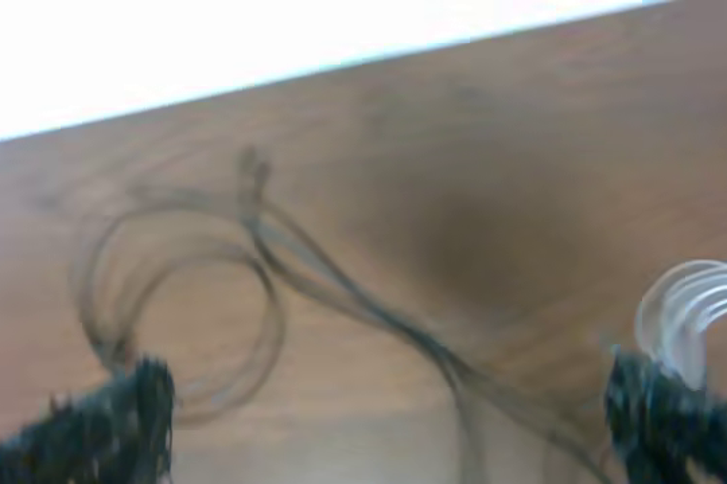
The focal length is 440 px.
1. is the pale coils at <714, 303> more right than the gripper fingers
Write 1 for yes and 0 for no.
1
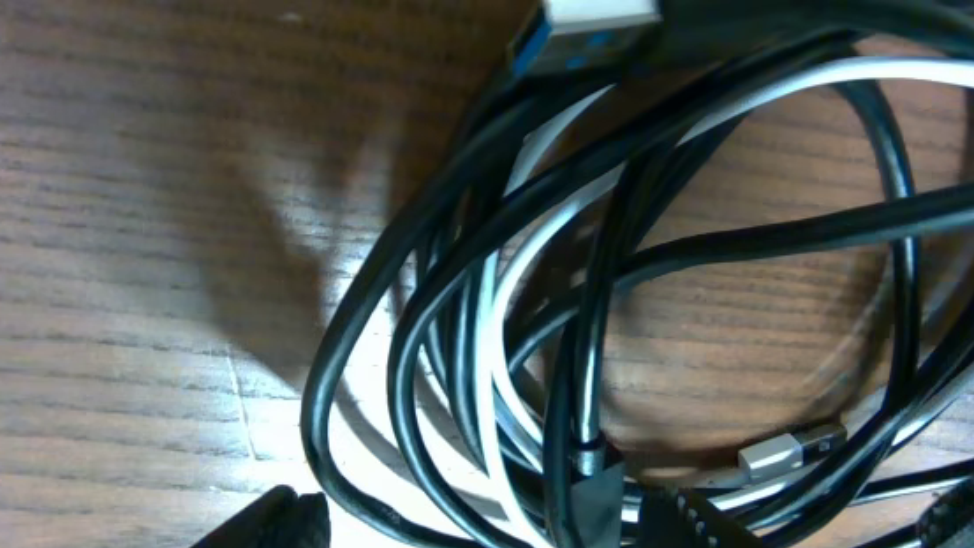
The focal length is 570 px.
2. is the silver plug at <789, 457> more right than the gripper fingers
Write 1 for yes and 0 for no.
1
